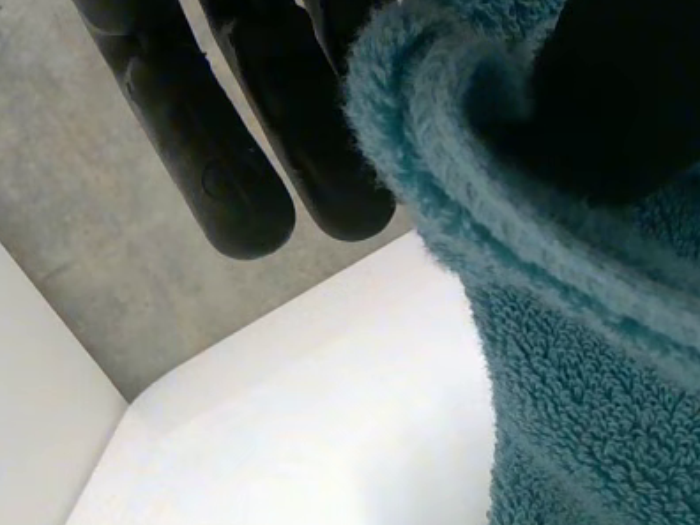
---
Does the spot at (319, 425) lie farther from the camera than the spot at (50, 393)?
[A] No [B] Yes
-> A
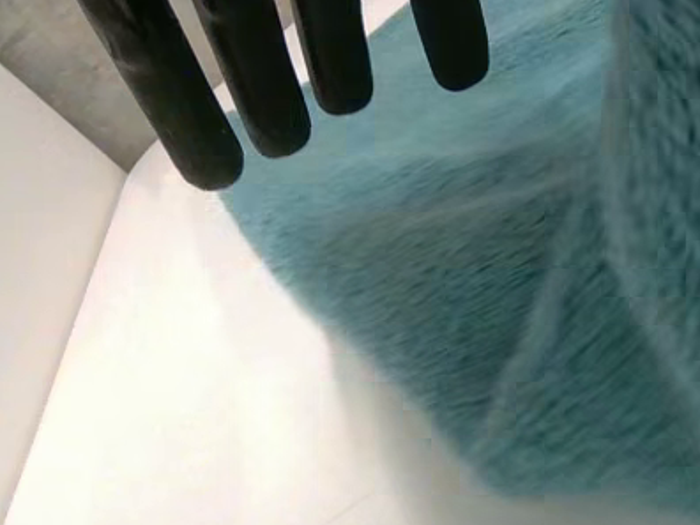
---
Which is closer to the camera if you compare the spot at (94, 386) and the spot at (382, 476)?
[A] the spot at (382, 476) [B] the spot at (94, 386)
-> A
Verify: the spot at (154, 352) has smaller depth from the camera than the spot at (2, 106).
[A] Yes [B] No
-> A
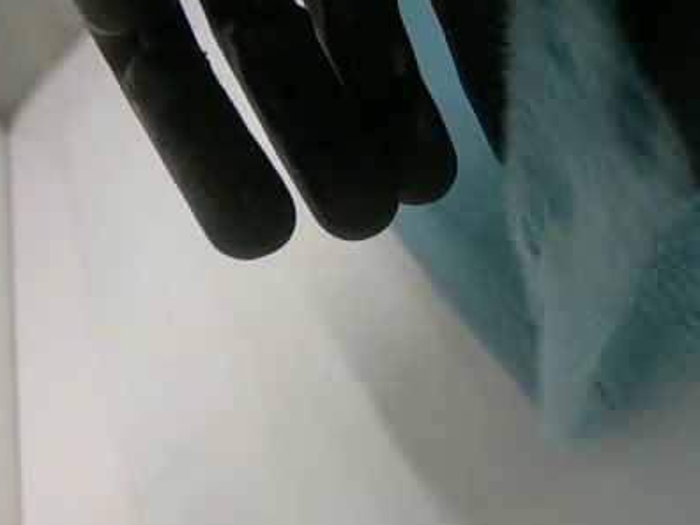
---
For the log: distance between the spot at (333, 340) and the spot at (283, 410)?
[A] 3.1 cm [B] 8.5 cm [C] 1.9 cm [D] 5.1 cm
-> A
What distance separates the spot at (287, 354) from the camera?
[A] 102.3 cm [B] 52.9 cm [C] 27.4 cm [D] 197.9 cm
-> C
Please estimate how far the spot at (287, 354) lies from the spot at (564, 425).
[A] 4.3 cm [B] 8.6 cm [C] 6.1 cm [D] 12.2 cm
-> D
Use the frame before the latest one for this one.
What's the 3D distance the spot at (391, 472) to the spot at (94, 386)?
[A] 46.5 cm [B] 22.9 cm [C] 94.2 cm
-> B
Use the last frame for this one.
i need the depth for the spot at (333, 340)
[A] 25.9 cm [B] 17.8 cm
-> A
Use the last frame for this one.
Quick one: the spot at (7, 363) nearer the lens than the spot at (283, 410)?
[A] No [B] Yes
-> A
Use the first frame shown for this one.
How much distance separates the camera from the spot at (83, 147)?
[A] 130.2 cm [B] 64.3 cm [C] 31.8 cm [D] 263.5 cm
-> B
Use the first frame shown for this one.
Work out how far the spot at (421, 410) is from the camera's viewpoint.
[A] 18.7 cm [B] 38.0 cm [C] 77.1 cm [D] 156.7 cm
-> B
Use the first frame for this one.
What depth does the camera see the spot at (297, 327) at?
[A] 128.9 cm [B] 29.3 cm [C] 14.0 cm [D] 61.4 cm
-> D
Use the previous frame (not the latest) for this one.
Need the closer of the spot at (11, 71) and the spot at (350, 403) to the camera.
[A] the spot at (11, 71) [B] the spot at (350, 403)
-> B
